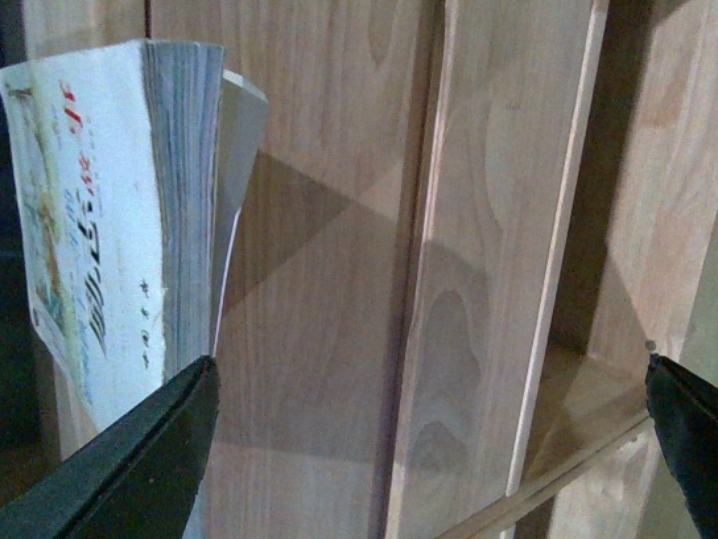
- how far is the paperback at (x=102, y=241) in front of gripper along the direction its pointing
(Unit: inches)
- 2.8 inches.
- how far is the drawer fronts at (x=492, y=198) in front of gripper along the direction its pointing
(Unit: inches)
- 9.9 inches.
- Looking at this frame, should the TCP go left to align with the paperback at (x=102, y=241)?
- Yes.
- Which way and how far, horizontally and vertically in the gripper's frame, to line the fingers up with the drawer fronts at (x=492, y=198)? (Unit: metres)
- Right 0.063 metres, then down 0.073 metres.
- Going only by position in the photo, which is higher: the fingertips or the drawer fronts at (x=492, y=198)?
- The drawer fronts at (x=492, y=198).
